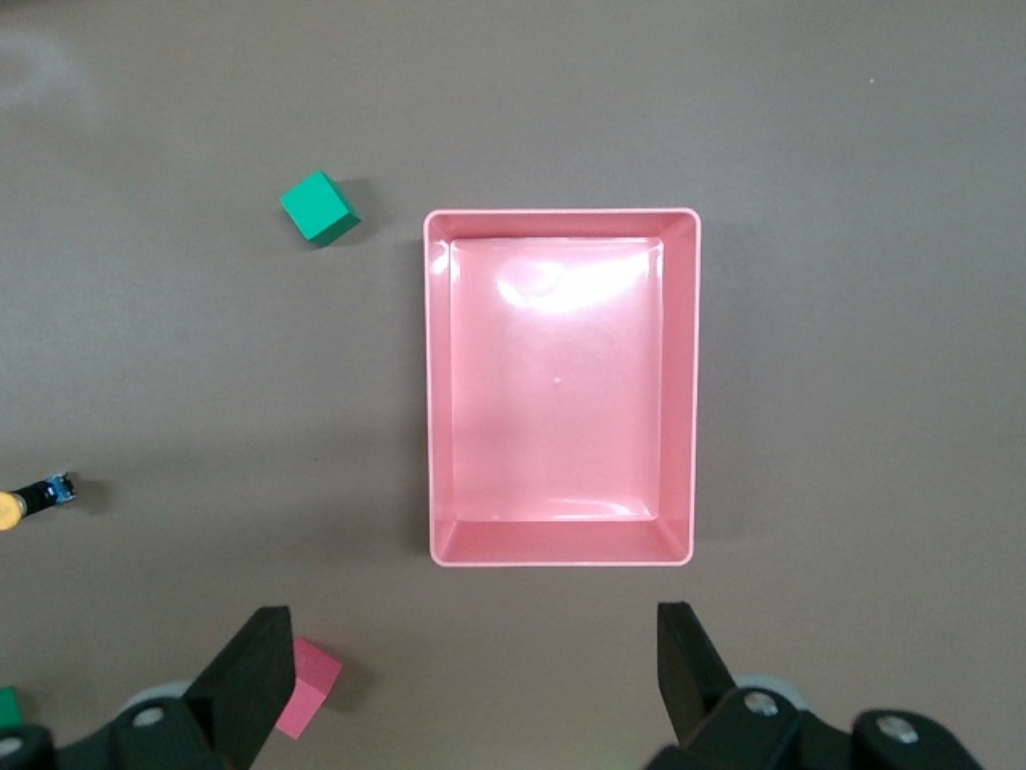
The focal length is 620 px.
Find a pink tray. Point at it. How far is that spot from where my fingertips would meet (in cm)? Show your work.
Where the fingertips would meet: pixel (476, 613), depth ≈ 16.4 cm
Pink tray: pixel (565, 312), depth ≈ 63.8 cm
Ahead = object depth - fingertip depth = 63.8 - 16.4 = 47.4 cm
Right of the fingertips ≈ 6.0 cm
Down from the fingertips ≈ -13.7 cm
Total distance = sqrt(ahead^2 + right^2 + down^2) = sqrt(47.4^2 + 6.0^2 + (-13.7)^2) = 49.7 cm
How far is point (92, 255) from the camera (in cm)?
64.2
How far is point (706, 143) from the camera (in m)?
0.618
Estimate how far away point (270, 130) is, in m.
0.625
